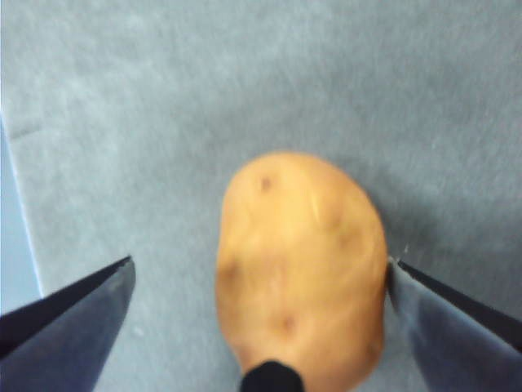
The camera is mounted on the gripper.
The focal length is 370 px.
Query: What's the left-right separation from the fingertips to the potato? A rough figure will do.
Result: 1 cm right
